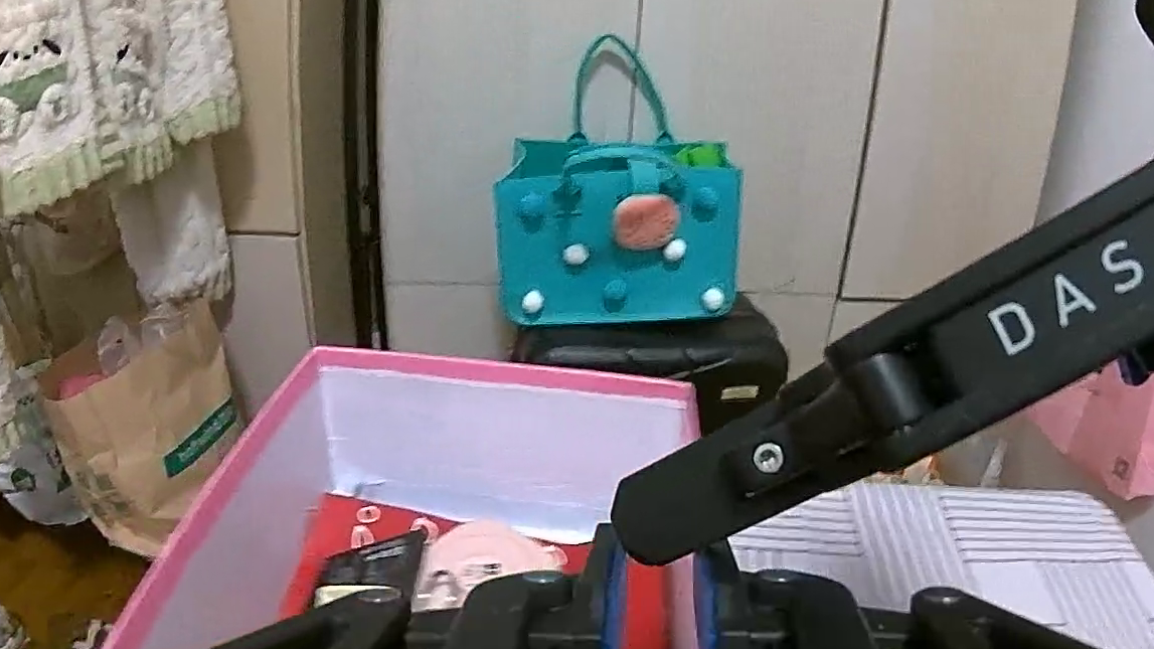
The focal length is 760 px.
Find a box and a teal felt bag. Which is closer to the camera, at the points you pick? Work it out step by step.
Box: pixel (501, 373), depth ≈ 38.4 cm
Teal felt bag: pixel (617, 237), depth ≈ 87.3 cm
Depths: 38.4 < 87.3
Closer to the camera: box
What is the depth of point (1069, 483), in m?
1.025
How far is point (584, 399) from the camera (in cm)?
38.9
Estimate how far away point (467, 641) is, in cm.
8.7
